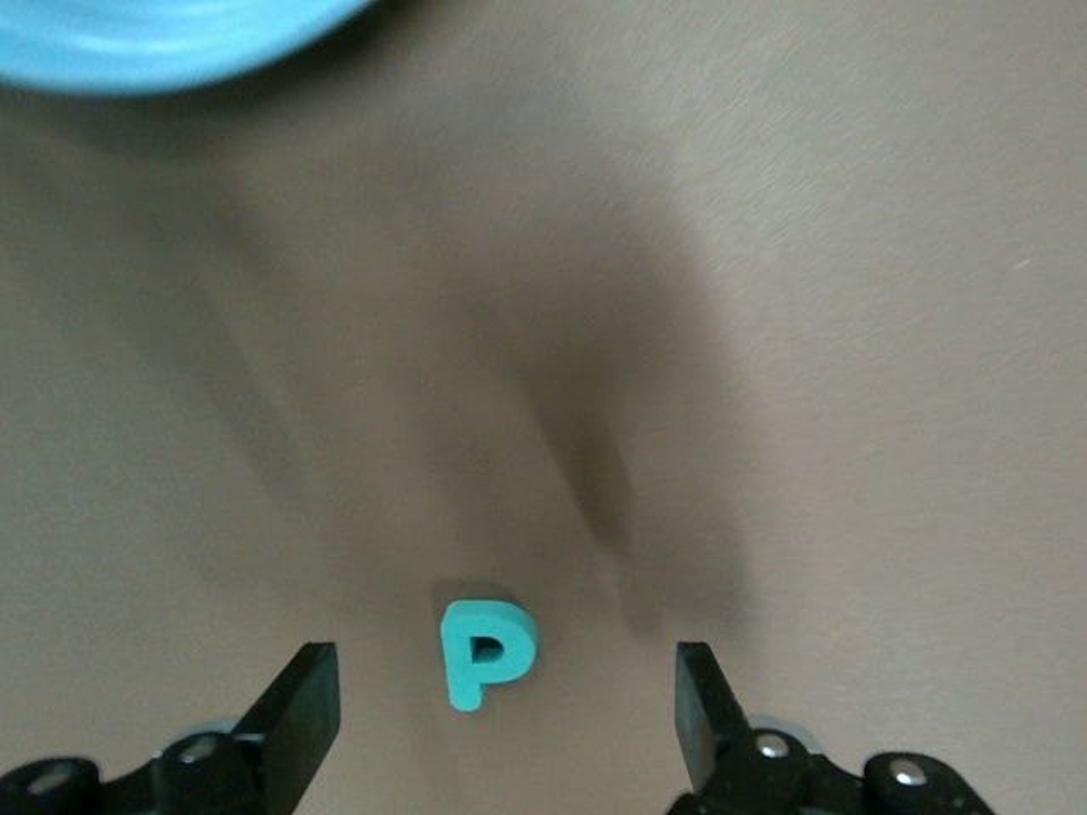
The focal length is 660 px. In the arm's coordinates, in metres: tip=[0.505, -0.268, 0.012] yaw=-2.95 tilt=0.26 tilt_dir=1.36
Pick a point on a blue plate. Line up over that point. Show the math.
Blue plate: pixel (73, 46)
Spot straight below the gripper: (515, 632)
Error right in the picture ~ -0.083 m
Error up in the picture ~ 0.140 m
Picture right, in the arm's axes = (cos(yaw), sin(yaw)) = (cos(-2.95), sin(-2.95)) = (-0.982, -0.190)
Picture up, in the arm's axes = (-sin(yaw), cos(yaw)) = (0.190, -0.982)
Move = error right * picture right + error up * picture up = -0.083 * (-0.982, -0.190) + 0.140 * (0.190, -0.982) = (0.108, -0.122) m
Goal = tip + move = (0.505, -0.268) + (0.108, -0.122) = (0.613, -0.390) m
Distance to move = sqrt(0.108**2 + (-0.122)**2) = 0.163 m
Lined up to begin with (within 0.02 m)? 0.163 >= 0.02, so no
